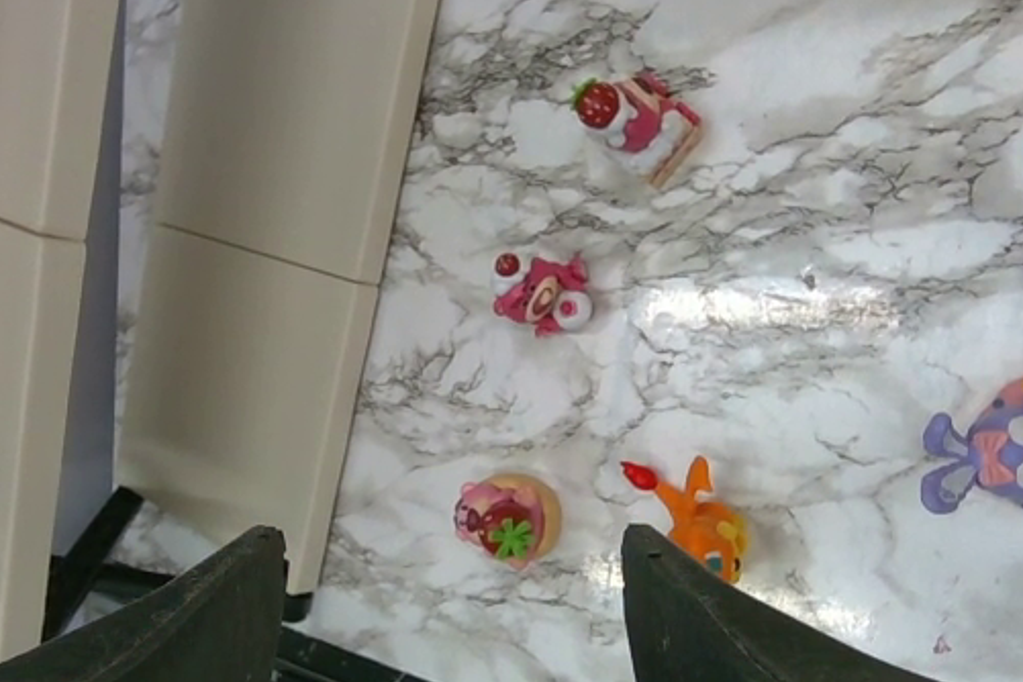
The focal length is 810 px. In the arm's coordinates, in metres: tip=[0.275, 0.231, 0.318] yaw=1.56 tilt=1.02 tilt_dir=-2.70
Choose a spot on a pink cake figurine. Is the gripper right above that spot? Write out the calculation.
Pink cake figurine: at (648, 127)
Spot straight below the gripper: (826, 475)
Gap right in the picture ≈ -0.070 m
Gap up in the picture ≈ 0.173 m
Picture right, in the arm's axes = (cos(yaw), sin(yaw)) = (cos(1.56), sin(1.56)) = (0.011, 1.000)
Picture up, in the arm's axes = (-sin(yaw), cos(yaw)) = (-1.000, 0.011)
Move = gap right * picture right + gap up * picture up = -0.070 * (0.011, 1.000) + 0.173 * (-1.000, 0.011) = (-0.174, -0.068) m
Goal = tip + move = (0.275, 0.231) + (-0.174, -0.068) = (0.101, 0.163) m
Length of the move = sqrt((-0.174)^2 + (-0.068)^2) = 0.187 m
Lined up (within 0.02 m)? 0.187 >= 0.02, so no
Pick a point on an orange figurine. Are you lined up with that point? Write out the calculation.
Orange figurine: at (711, 533)
Spot straight below the gripper: (826, 475)
Gap right in the picture ≈ -0.044 m
Gap up in the picture ≈ -0.026 m
Picture right, in the arm's axes = (cos(yaw), sin(yaw)) = (cos(1.56), sin(1.56)) = (0.011, 1.000)
Picture up, in the arm's axes = (-sin(yaw), cos(yaw)) = (-1.000, 0.011)
Move = gap right * picture right + gap up * picture up = -0.044 * (0.011, 1.000) + (-0.026) * (-1.000, 0.011) = (0.026, -0.044) m
Goal = tip + move = (0.275, 0.231) + (0.026, -0.044) = (0.301, 0.187) m
Length of the move = sqrt(0.026^2 + (-0.044)^2) = 0.051 m
Lined up (within 0.02 m)? 0.051 >= 0.02, so no
